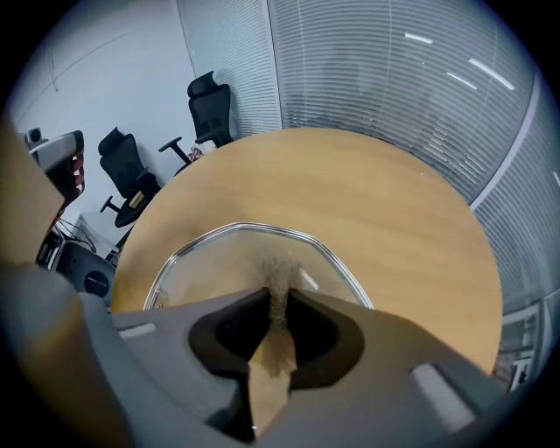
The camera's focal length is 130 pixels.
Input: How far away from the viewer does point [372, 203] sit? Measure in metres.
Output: 0.220 m
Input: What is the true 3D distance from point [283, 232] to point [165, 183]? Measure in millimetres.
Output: 1968 mm
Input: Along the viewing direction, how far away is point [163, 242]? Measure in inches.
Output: 8.2 in
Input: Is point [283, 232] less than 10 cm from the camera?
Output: No
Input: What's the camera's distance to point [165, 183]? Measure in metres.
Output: 1.354 m
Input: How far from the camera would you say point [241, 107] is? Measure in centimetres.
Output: 84.1 cm
